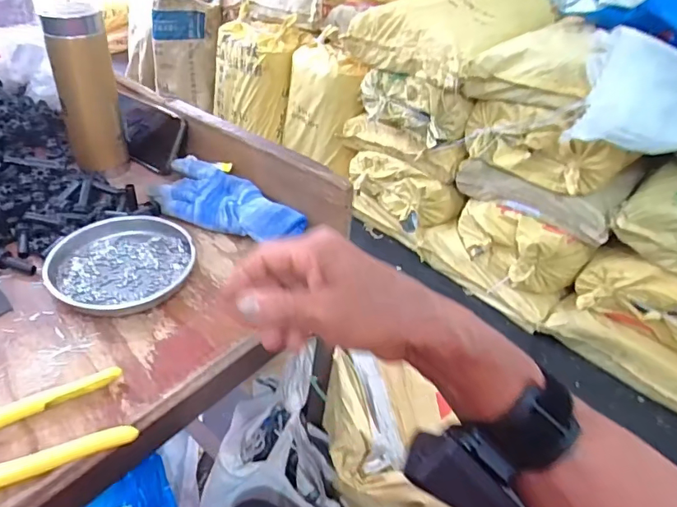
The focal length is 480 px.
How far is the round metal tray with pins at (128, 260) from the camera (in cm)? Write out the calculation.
Opposite edges: (44, 286), (195, 245)
Physical size ~ 14.7 cm
Apparent size = sqrt((195 - 44)**2 + (286 - 245)**2) = 156 px
Distance from the camera = focal length * physical size / apparent size = 480 * 14.7 / 156 = 45.2 cm
